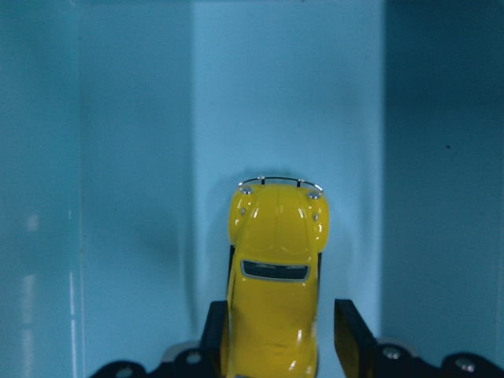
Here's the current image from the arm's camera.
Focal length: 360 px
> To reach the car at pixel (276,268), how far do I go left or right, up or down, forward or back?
Relative to the jaws and in their own frame, the car at pixel (276,268) is 0.3 cm to the left, 2.6 cm up and 0.4 cm back.
